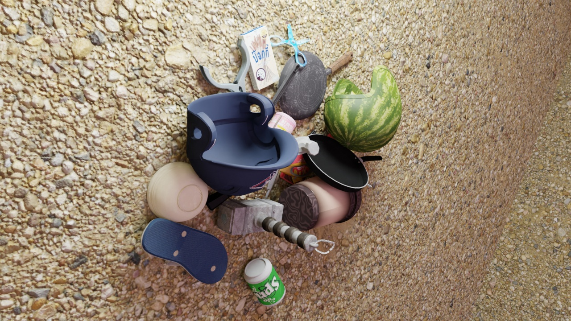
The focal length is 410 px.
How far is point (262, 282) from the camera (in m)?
1.166
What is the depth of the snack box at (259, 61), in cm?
108.6
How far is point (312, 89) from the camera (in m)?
1.214
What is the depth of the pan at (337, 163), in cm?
126.5
